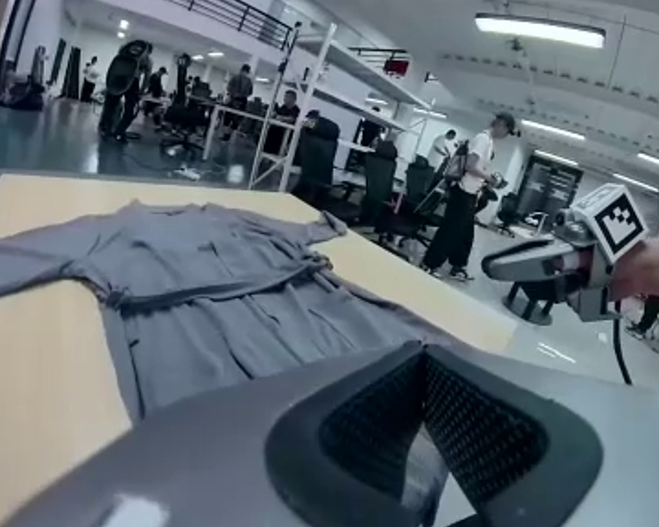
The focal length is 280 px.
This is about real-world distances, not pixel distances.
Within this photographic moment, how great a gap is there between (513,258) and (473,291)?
2594 mm

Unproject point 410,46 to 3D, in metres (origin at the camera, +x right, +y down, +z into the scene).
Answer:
(0.994, -3.120, 3.118)

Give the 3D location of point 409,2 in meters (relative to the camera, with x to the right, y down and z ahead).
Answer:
(0.717, -3.030, 2.280)

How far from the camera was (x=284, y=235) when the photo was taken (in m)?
0.702

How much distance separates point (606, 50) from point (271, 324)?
3539 millimetres

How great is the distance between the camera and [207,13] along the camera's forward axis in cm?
560.4

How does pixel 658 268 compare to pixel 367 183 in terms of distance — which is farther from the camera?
pixel 367 183

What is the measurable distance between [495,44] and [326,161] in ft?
8.963

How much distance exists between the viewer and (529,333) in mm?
1976

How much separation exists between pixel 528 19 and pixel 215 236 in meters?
2.643

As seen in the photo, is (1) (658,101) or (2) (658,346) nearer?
(1) (658,101)

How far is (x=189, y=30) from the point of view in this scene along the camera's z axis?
18.387ft

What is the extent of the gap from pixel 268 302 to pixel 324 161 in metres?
2.147

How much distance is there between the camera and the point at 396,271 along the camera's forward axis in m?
0.739

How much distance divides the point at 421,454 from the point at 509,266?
0.233 meters

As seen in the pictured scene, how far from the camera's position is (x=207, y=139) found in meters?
3.359

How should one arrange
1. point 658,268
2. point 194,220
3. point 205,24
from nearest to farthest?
1. point 658,268
2. point 194,220
3. point 205,24

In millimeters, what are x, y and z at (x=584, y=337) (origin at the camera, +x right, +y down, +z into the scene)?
(2420, 877, 1991)

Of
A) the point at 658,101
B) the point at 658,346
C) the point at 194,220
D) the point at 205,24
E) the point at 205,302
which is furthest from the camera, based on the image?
the point at 205,24

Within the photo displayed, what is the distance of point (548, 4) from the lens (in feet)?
3.983

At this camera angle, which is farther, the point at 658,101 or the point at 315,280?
the point at 658,101

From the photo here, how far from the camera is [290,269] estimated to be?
1.814ft

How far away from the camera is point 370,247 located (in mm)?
856
